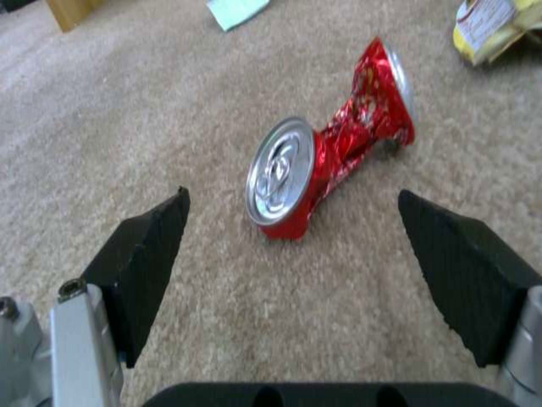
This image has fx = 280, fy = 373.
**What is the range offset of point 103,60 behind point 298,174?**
31.4 cm

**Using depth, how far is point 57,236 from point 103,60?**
34.2 cm

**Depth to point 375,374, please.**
11.9 cm

